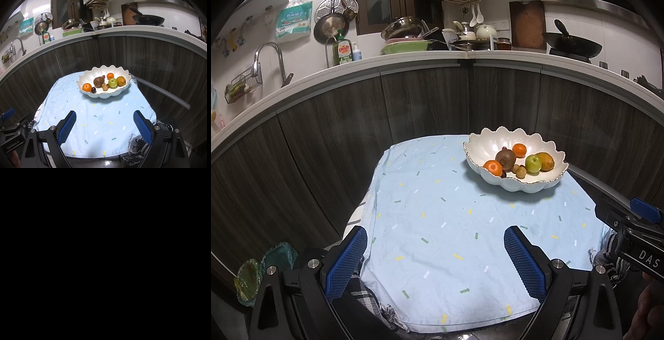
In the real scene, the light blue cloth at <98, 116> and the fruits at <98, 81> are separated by 185 mm, point to point.
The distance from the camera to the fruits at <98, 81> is 414 mm.
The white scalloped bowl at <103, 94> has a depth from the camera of 308 mm.
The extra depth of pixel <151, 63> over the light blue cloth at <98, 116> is 131 mm.
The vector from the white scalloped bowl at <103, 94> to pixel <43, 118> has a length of 328 mm.
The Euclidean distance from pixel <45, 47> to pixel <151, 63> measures 809 mm.
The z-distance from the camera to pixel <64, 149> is 186 mm.
